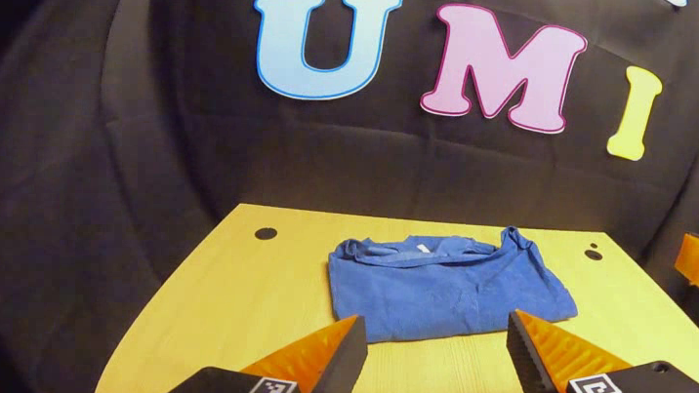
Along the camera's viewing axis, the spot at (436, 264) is 588 millimetres out.
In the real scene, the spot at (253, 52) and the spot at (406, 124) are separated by 422 millimetres, point to point.
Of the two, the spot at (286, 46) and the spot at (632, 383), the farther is the spot at (286, 46).
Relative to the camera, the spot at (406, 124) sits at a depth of 684 millimetres.
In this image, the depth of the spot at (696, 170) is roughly 478 millimetres.
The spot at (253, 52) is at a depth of 646 millimetres.
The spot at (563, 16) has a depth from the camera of 466 millimetres.
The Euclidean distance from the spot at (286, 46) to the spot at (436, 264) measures 631 millimetres.
